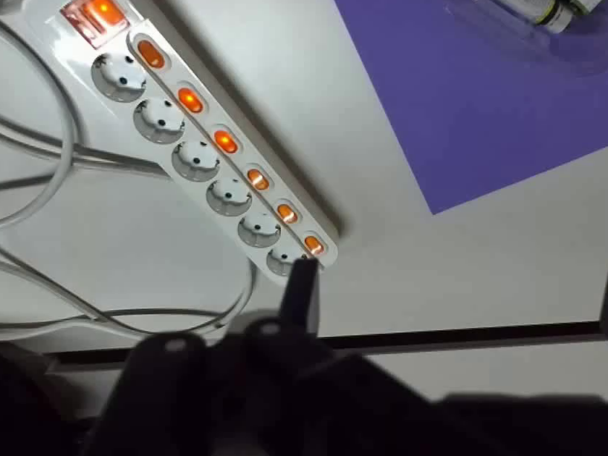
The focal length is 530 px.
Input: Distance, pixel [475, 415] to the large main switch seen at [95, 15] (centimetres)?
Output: 39.3 cm
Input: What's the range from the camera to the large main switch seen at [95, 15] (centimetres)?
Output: 39.1 cm
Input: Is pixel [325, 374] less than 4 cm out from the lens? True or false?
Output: False
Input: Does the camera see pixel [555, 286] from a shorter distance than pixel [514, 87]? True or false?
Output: False
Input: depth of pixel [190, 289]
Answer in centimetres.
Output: 58.8 cm
